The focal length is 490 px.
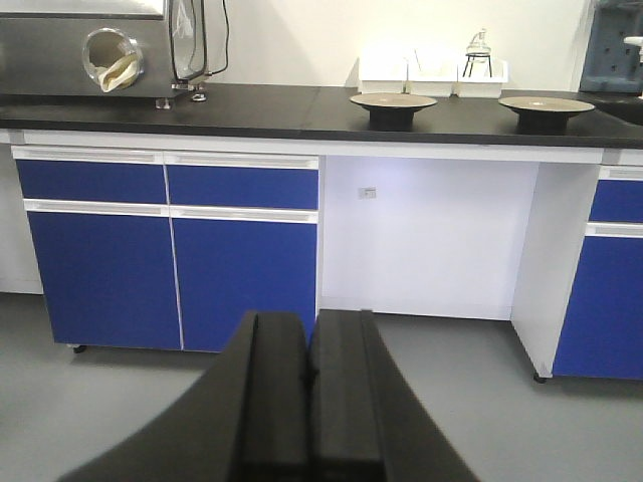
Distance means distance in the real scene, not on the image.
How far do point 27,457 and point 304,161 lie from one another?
0.973 metres

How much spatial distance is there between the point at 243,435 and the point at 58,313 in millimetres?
1580

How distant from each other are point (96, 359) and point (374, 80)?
1.230 meters

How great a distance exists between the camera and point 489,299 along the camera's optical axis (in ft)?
5.633

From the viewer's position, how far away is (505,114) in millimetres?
1354

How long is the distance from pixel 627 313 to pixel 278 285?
0.910 m

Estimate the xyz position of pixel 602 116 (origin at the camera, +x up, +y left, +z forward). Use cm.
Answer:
(27.4, -78.7, 134.6)

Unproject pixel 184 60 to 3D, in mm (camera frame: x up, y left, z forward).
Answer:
(467, 365, 1478)

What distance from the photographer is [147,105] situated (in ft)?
4.586

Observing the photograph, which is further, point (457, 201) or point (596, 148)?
point (457, 201)

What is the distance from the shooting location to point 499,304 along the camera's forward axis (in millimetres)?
1722

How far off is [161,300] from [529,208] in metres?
1.154

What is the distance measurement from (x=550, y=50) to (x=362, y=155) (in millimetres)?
999

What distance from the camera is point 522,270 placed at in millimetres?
1623

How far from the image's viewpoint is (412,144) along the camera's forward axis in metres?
1.169

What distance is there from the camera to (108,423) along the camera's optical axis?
4.268ft

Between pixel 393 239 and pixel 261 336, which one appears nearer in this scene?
pixel 261 336

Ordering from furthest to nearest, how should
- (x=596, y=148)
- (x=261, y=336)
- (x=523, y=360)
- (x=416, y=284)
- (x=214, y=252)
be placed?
(x=416, y=284)
(x=523, y=360)
(x=214, y=252)
(x=596, y=148)
(x=261, y=336)

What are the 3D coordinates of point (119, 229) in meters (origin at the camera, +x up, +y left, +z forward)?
(-0.028, 0.504, 1.337)

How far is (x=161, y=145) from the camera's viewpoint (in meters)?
1.230

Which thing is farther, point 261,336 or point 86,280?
point 86,280

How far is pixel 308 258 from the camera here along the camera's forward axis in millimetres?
1327

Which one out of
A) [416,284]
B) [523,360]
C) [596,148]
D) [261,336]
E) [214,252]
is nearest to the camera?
[261,336]
